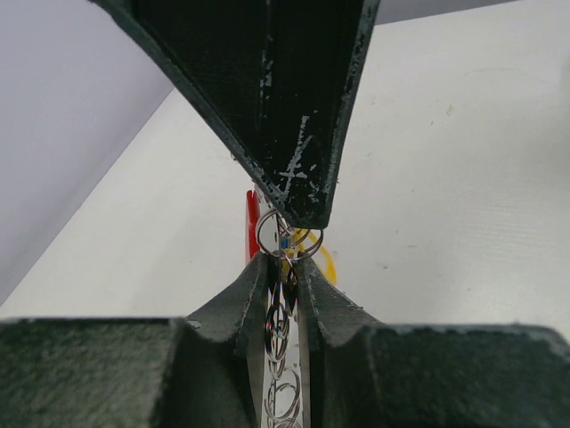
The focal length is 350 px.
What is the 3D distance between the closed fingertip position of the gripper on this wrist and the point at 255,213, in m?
0.041

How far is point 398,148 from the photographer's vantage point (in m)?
0.378

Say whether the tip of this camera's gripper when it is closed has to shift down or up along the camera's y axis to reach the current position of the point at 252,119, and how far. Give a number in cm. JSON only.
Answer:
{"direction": "up", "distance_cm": 4.6}

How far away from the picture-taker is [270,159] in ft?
0.339

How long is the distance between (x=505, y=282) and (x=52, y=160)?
635 mm

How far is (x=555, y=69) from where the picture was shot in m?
0.356

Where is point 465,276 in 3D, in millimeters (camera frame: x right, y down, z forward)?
(142, 47, 274)

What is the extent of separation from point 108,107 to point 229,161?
0.304 metres

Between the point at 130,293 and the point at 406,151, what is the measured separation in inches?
13.94

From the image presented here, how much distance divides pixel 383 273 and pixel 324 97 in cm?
23.5

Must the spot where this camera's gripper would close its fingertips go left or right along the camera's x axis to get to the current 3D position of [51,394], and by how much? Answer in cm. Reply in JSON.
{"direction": "left", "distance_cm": 2.0}

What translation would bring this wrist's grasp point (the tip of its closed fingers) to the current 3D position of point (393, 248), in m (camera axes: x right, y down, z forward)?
(0.097, 0.010, 0.164)

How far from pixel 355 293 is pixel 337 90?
0.772 feet

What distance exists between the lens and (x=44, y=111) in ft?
1.776

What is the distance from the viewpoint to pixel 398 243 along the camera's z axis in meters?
0.313

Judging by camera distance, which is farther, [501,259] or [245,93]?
[501,259]

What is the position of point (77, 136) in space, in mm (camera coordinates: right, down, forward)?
(-353, -136, 586)

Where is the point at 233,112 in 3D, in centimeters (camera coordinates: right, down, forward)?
(-1.4, -2.9, 9.7)

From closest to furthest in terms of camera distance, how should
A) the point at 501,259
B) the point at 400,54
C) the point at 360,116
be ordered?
the point at 501,259
the point at 360,116
the point at 400,54

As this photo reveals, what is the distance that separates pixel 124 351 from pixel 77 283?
20.05 inches

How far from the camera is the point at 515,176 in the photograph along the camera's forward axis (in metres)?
0.306

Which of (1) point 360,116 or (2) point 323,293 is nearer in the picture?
(2) point 323,293

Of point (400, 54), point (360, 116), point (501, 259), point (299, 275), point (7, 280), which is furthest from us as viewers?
point (7, 280)

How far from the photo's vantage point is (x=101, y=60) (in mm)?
604

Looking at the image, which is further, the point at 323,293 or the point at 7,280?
the point at 7,280

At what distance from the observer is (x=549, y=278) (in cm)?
25.0

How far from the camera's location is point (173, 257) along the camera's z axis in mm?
419
